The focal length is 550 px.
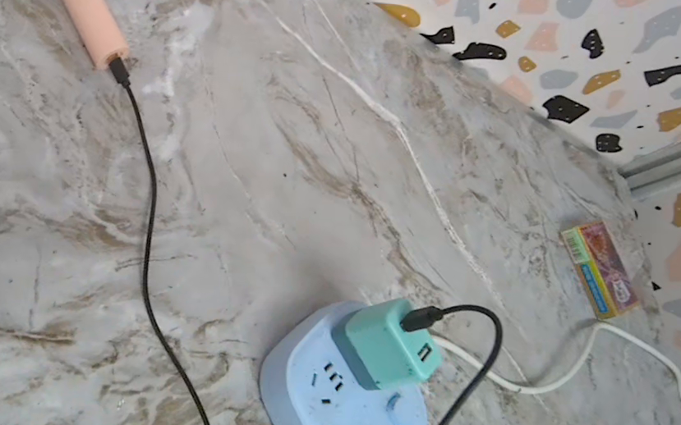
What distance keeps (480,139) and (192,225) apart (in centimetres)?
37.1

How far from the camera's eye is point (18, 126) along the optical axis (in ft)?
0.911

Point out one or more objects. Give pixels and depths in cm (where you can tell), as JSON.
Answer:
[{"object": "black cable", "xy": [148, 236]}, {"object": "teal adapter", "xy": [382, 343], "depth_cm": 33.5}]

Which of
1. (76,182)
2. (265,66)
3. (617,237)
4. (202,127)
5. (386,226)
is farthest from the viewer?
(617,237)

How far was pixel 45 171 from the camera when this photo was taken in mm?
282

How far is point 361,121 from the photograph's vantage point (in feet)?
1.659

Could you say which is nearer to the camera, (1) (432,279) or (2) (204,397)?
(2) (204,397)

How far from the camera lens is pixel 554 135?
2.464 feet

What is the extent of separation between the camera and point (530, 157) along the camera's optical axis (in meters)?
0.691

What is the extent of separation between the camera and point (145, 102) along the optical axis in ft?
1.144

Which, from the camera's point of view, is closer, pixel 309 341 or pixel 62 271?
pixel 62 271

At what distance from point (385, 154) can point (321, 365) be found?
21.9 cm

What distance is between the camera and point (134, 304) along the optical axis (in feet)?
0.977

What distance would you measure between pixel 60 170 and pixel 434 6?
46.6 centimetres

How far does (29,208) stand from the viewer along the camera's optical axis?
0.269 m

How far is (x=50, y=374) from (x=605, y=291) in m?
0.563

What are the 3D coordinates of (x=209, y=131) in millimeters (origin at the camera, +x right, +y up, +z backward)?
(-92, 53, -380)

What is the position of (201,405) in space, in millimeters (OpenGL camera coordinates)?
(-79, -102, -306)
